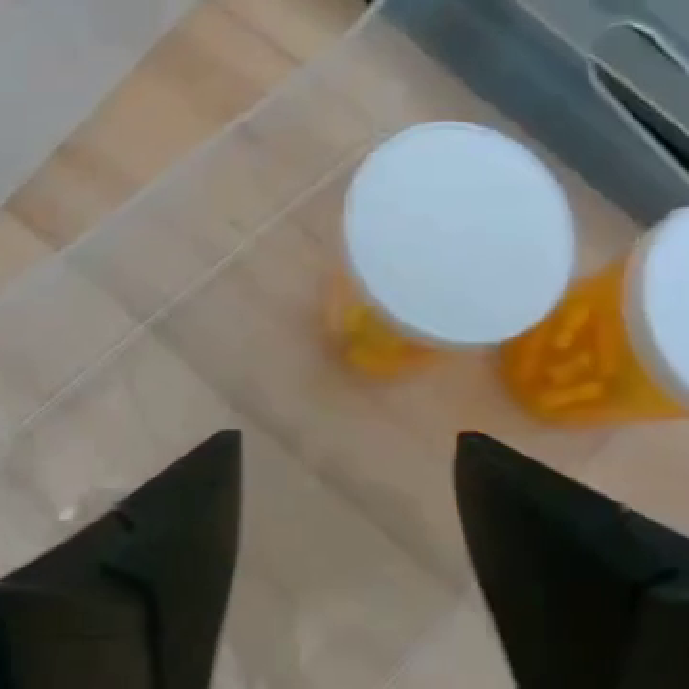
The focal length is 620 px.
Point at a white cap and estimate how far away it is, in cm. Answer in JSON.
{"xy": [458, 209], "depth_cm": 12.1}
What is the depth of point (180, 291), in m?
0.183
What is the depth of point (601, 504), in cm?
7.6
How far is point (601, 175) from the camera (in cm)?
20.3
